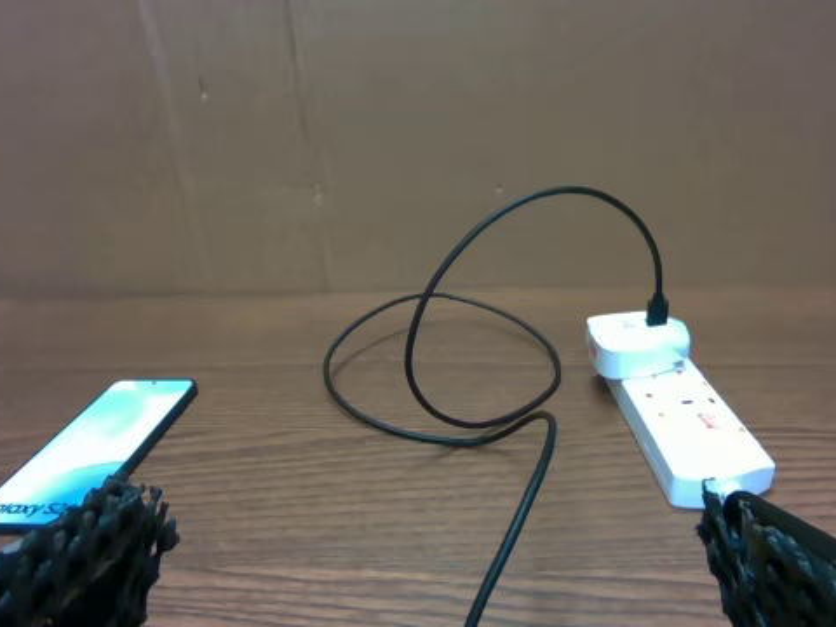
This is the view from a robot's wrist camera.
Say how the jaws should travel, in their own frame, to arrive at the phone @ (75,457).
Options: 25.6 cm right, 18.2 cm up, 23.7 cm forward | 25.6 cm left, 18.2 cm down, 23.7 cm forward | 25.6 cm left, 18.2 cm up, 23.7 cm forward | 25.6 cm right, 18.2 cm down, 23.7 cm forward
25.6 cm left, 18.2 cm down, 23.7 cm forward
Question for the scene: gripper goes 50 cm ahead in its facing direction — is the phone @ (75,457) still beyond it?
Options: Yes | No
No
